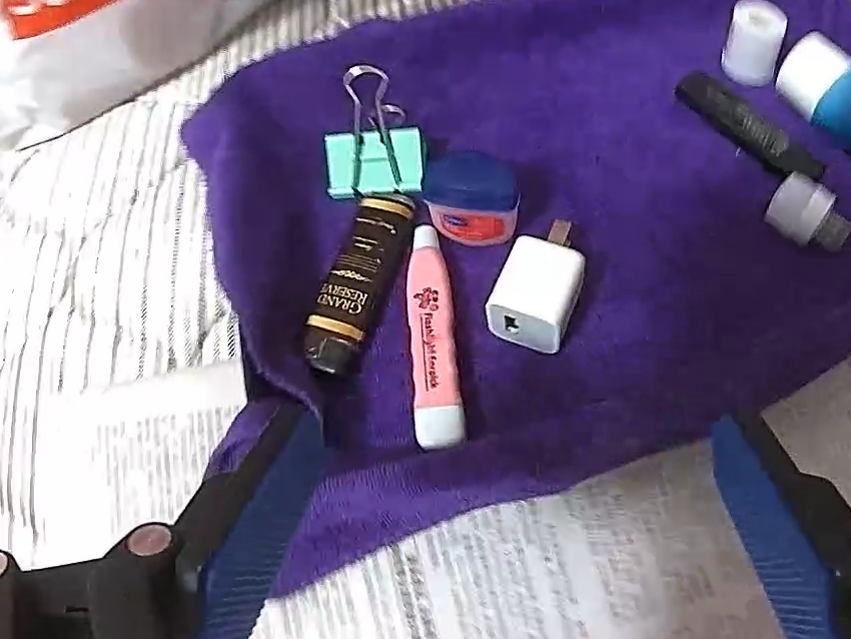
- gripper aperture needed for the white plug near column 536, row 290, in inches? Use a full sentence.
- The true width of the white plug near column 536, row 290 is 1.1 inches.
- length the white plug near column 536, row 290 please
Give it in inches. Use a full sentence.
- The span of the white plug near column 536, row 290 along its longest direction is 1.9 inches.
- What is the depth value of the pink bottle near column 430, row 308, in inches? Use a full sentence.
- The z-distance from the camera to the pink bottle near column 430, row 308 is 8.6 inches.
